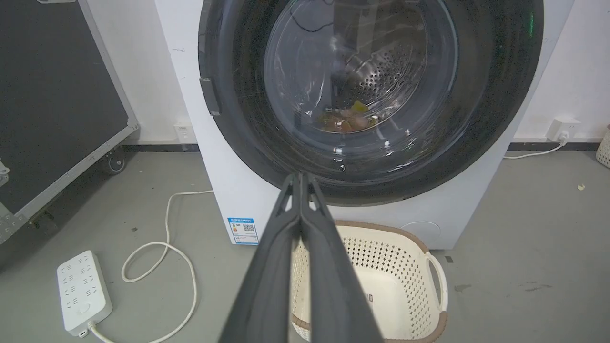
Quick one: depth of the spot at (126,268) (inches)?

26.0 in.

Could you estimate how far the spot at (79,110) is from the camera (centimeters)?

81.1 cm.

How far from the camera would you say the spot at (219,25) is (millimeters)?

326 mm.

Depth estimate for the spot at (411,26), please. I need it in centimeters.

34.9 cm.

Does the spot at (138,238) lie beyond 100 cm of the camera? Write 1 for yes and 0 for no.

0

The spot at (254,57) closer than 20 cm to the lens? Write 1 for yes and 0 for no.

0

